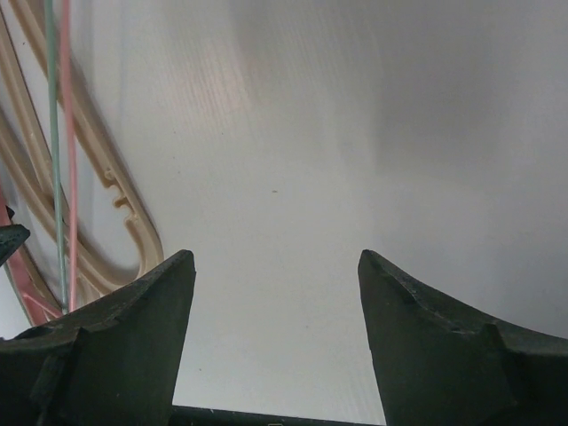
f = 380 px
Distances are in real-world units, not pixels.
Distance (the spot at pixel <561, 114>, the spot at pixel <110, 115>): 9.4 inches.
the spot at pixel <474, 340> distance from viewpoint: 2.6 inches.
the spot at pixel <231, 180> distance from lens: 8.4 inches.
